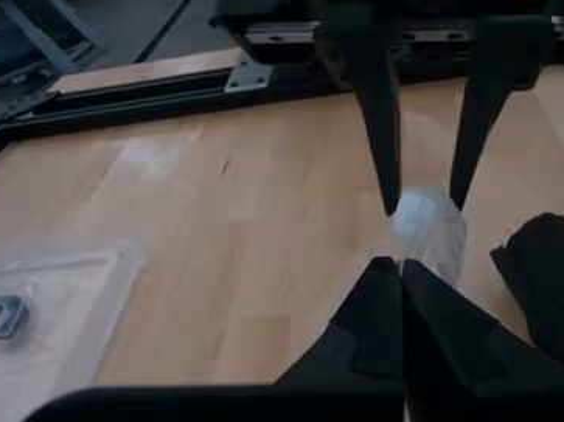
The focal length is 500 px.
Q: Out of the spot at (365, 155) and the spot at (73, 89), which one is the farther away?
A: the spot at (73, 89)
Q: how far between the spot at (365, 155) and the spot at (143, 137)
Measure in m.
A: 0.266 m
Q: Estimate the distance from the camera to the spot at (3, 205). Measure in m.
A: 0.541 m
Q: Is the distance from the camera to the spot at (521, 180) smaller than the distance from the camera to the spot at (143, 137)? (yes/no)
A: yes
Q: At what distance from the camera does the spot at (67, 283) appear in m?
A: 0.418 m
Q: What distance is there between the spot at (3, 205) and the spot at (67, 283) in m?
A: 0.175 m
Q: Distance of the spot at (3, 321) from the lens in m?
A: 0.387 m
